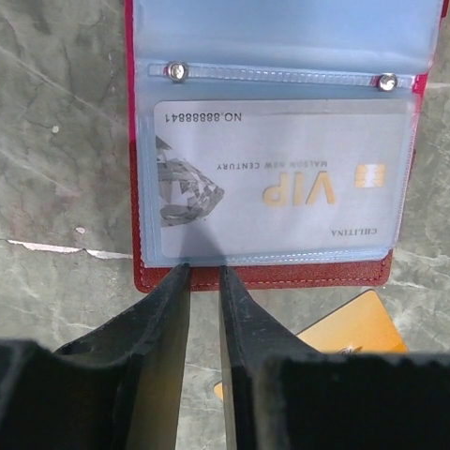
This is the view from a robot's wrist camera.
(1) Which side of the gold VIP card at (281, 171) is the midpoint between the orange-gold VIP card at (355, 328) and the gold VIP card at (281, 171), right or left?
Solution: right
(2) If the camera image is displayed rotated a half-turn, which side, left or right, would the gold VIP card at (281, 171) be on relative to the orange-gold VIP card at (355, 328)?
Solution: right
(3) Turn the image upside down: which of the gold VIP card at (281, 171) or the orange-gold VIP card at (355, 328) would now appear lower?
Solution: the gold VIP card
